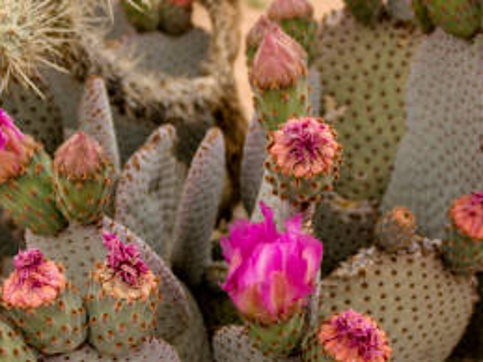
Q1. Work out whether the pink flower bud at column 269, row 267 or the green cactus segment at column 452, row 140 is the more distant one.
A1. green cactus segment

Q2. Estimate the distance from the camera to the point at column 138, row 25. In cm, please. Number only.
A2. 86.6

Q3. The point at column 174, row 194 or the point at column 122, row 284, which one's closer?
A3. point at column 122, row 284

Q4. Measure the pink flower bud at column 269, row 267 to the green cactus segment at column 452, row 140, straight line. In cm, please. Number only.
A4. 20.4

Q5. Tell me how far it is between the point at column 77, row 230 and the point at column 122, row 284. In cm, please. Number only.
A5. 7.3

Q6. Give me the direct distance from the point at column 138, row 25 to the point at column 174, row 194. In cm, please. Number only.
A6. 25.7

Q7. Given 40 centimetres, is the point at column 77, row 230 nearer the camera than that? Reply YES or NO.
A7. NO

